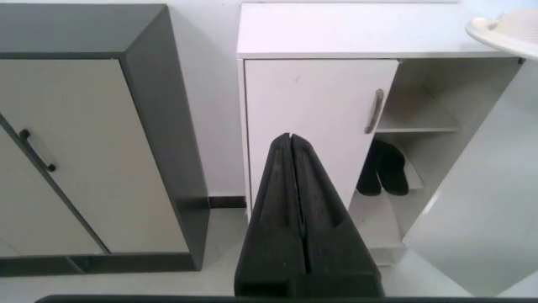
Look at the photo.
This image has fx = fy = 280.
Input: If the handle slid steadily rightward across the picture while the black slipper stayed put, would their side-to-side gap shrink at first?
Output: yes
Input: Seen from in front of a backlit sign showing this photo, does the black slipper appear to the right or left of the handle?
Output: right
